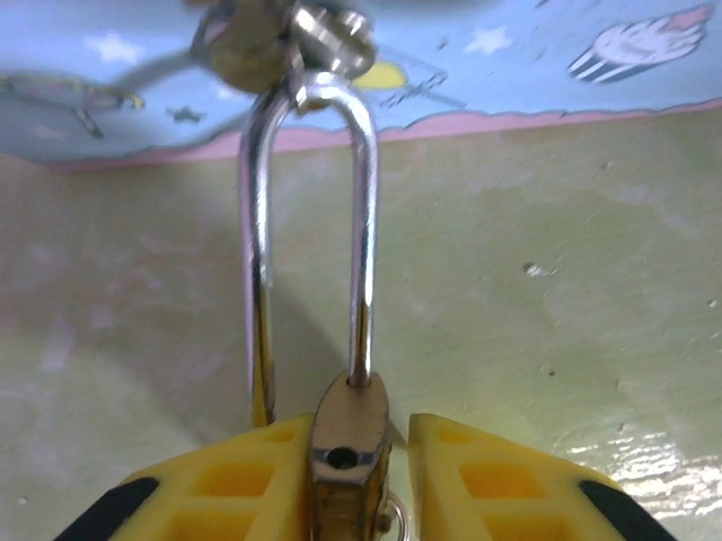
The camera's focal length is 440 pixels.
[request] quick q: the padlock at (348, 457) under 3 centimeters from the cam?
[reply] no
